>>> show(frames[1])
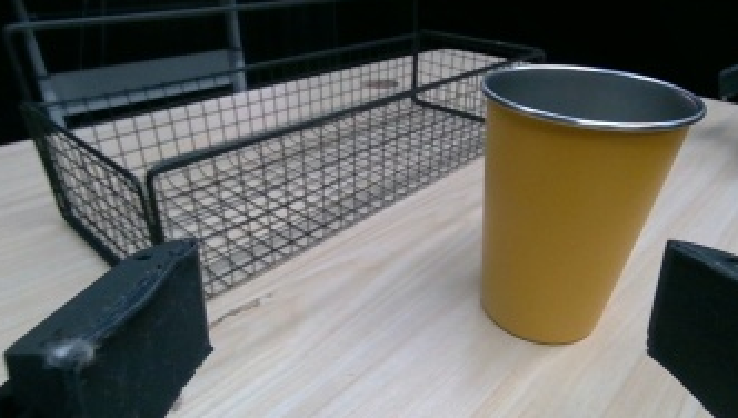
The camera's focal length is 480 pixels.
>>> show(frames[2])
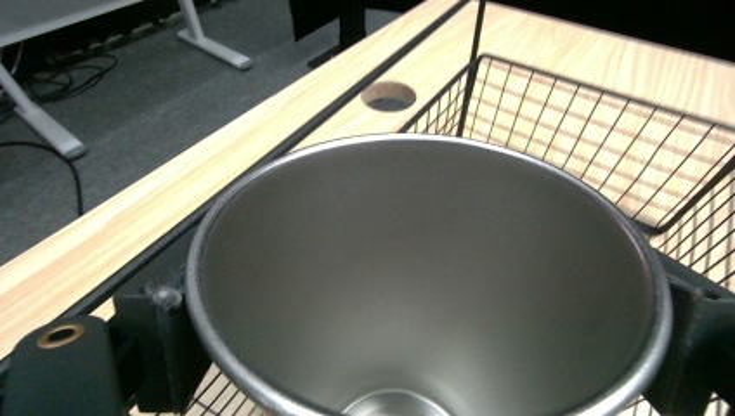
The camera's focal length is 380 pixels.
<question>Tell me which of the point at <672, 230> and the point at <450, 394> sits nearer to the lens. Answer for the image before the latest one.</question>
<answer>The point at <450, 394>.</answer>
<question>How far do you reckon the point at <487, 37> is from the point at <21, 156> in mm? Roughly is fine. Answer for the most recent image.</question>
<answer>Around 1556 millimetres.</answer>
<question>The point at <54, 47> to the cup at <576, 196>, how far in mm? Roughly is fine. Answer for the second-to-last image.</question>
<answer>Around 2252 millimetres.</answer>
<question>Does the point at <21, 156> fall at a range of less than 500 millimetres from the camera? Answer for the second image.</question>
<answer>No.</answer>
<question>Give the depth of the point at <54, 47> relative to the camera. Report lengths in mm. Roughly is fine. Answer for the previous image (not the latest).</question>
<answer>Around 1914 millimetres.</answer>
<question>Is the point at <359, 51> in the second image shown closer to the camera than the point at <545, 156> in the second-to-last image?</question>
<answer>No.</answer>
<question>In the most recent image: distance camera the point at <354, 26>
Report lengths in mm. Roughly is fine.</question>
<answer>Around 1212 millimetres.</answer>
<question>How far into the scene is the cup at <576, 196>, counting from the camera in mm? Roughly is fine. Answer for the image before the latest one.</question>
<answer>Around 174 millimetres.</answer>
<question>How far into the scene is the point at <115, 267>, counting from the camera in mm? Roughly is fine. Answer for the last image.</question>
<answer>Around 234 millimetres.</answer>
